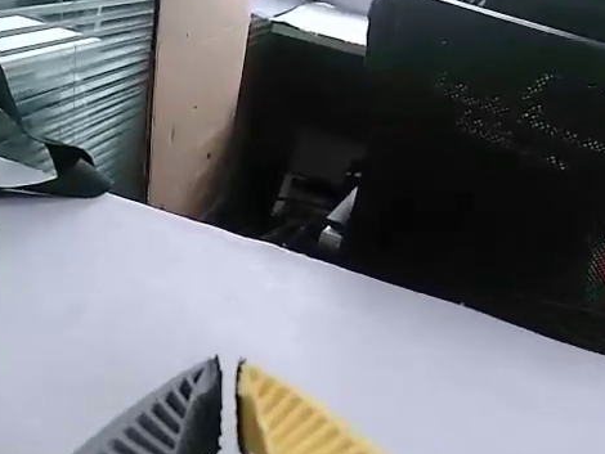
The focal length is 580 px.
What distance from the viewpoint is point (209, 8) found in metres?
1.112

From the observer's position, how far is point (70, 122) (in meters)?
0.848

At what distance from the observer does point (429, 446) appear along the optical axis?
0.327m

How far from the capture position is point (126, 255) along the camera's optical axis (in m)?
0.435

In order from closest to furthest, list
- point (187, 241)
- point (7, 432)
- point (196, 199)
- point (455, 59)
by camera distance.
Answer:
point (7, 432) < point (187, 241) < point (455, 59) < point (196, 199)

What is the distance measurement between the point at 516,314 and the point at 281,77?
120.0 centimetres

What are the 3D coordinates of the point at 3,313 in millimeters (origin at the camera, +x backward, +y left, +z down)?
(-353, 187, 54)

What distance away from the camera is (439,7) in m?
0.543

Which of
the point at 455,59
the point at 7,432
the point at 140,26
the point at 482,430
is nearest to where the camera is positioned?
the point at 7,432

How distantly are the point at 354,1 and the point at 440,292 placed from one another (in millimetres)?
1556

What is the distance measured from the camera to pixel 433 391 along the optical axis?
0.369m

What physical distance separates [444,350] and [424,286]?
0.951ft

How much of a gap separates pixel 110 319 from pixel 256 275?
120 mm

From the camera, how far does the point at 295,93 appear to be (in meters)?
1.708

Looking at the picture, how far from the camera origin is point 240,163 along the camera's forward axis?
1.649m

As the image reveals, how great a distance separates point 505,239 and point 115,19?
2.067 ft

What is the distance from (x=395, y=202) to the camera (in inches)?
25.83

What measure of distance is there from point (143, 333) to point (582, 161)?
1.491 feet

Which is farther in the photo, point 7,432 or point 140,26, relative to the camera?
point 140,26

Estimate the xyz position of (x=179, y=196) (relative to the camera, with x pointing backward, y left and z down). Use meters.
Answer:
(-1.273, 0.271, -0.068)

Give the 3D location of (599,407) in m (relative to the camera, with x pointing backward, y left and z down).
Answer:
(-0.393, -0.196, 0.119)

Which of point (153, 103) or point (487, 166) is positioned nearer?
point (487, 166)

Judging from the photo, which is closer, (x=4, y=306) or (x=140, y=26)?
(x=4, y=306)
